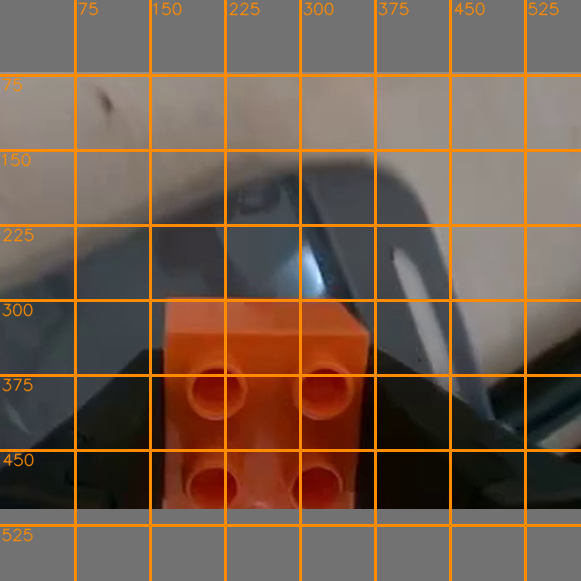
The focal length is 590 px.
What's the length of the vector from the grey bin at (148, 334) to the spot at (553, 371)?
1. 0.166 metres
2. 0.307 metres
1.
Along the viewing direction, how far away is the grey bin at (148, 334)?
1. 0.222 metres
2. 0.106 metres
1.
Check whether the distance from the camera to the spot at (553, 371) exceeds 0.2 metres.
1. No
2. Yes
2.
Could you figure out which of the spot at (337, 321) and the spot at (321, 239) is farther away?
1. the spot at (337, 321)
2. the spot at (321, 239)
2.
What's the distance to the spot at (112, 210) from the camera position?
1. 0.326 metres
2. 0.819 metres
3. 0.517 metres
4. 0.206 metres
4.
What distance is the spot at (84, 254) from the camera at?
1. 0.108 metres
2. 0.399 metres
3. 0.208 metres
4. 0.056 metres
3.
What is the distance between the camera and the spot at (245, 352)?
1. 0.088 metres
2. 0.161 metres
1.
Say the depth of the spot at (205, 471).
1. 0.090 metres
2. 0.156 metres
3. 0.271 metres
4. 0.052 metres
1.
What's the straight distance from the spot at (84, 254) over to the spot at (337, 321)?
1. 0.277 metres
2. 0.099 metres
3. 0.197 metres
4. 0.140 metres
4.
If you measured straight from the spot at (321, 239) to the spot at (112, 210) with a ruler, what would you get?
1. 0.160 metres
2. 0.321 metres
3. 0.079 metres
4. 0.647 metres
3.
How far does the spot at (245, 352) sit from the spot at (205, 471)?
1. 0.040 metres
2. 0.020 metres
2.
